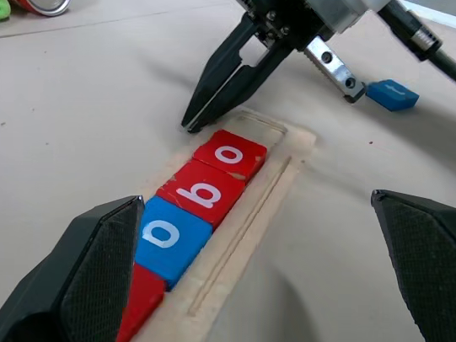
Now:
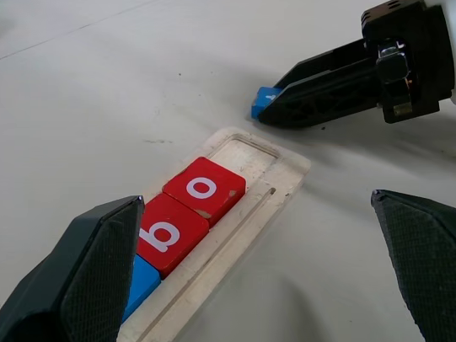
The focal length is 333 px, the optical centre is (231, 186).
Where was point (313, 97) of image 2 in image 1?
moved
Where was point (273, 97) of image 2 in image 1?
moved
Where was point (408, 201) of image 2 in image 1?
on the gripper
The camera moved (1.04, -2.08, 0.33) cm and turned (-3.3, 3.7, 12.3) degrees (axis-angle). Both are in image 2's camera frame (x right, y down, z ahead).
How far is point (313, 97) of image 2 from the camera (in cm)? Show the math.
Same point in image 1: it moved, so can't triangulate
Estimated depth ≈ 18.8 cm
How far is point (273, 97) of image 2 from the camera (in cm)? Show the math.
Same point in image 1: it moved, so can't triangulate
Estimated depth ≈ 21.8 cm
